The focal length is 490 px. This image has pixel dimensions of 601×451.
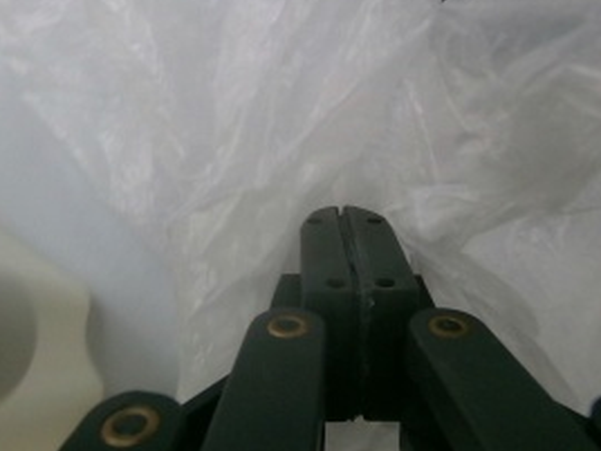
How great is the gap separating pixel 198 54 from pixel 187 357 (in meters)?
0.071

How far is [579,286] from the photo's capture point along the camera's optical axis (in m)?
0.096

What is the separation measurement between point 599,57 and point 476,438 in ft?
0.295

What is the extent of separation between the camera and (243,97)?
0.374ft

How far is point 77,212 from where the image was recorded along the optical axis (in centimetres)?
12.8

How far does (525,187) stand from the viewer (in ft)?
0.335

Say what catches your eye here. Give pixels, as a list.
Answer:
- bag film [267, 93]

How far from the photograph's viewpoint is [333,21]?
118 mm

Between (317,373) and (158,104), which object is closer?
(317,373)

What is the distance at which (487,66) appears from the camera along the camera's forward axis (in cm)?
11.0

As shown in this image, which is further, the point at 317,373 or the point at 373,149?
the point at 373,149

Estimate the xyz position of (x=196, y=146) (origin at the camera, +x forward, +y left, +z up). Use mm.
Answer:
(112, 24, 18)

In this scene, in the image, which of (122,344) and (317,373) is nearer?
(317,373)

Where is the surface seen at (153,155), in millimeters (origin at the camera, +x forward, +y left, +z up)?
(113, 34, 16)

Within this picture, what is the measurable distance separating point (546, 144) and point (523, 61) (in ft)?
0.066

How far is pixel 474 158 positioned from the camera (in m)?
0.105

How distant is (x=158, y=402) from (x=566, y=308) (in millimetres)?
79

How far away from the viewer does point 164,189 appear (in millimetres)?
110
